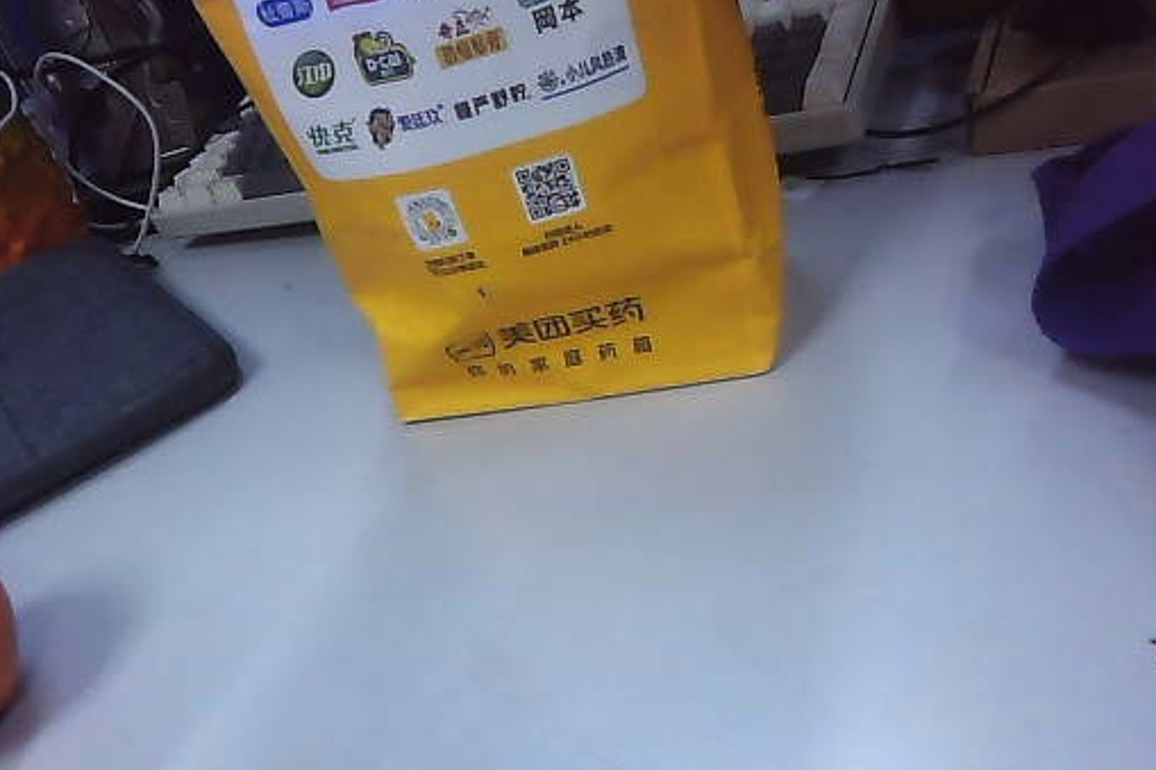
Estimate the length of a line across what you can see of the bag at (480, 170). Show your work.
Real size ≈ 15.7 cm
Edges: (310, 191), (768, 135)
Apparent size = √((768 - 310)² + (191 - 135)²) = 461 px
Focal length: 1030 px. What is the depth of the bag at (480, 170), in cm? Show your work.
Depth = focal length × real size / apparent size = 1030 × 15.7 / 461 = 35.1 cm
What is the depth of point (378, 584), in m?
0.351
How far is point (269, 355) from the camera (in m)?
0.524
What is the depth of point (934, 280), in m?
0.396
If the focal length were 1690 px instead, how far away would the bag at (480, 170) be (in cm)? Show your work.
Depth = focal length × real size / apparent size = 1690 × 15.7 / 461 = 57.6 cm
